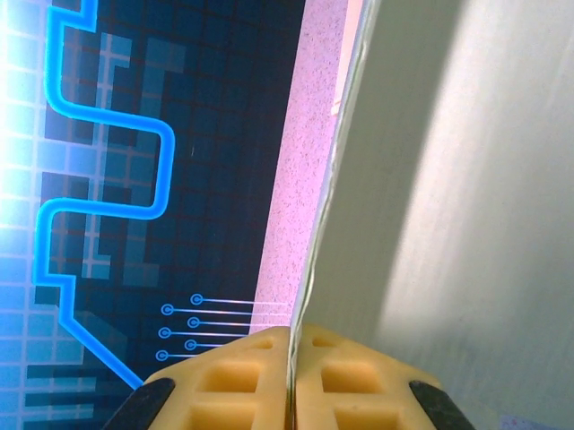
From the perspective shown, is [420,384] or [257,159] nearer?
[420,384]

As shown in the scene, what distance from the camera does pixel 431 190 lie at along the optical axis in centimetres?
9.0

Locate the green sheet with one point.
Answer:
(466, 224)

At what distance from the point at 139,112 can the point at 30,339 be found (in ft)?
1.10

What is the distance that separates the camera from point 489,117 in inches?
3.37

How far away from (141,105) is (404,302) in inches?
17.19

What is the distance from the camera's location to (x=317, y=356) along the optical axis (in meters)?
0.07

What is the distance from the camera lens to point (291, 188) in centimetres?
42.1

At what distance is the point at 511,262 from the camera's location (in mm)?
85

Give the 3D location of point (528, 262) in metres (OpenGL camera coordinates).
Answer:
(0.059, -0.012, -0.084)

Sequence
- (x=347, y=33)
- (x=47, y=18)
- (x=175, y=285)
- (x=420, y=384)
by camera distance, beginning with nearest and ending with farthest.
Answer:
(x=420, y=384)
(x=347, y=33)
(x=47, y=18)
(x=175, y=285)

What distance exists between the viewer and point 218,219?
49.1cm

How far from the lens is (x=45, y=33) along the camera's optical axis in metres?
0.40

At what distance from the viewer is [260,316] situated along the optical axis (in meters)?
0.49

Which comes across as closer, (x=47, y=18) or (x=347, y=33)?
(x=347, y=33)

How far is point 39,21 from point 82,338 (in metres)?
0.40

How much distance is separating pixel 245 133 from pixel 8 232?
1.057 feet

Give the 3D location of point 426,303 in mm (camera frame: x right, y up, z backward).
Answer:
(37, -23, -92)
